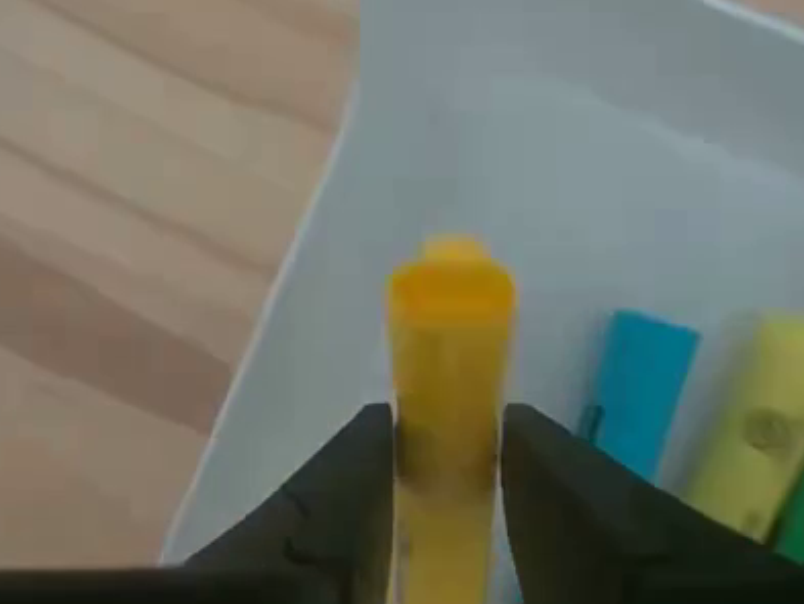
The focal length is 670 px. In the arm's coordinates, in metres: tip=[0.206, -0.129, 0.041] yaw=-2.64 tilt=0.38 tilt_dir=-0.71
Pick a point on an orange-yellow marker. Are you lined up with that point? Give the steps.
Orange-yellow marker: at (449, 390)
Going straight down, the gripper lands at: (451, 431)
Error right in the picture ≈ 0.000 m
Error up in the picture ≈ 0.008 m
Picture right, in the arm's axes = (cos(yaw), sin(yaw)) = (cos(-2.64), sin(-2.64)) = (-0.877, -0.481)
Picture up, in the arm's axes = (-sin(yaw), cos(yaw)) = (0.481, -0.877)
Move = error right · picture right + error up · picture up = 0.000 · (-0.877, -0.481) + 0.008 · (0.481, -0.877) = (0.004, -0.007) m
Target = tip + move = (0.206, -0.129) + (0.004, -0.007) = (0.210, -0.136) m
Distance to move = √(0.004² + (-0.007)²) = 0.008 m
Lined up (within 0.02 m)? 0.008 < 0.02, so yes
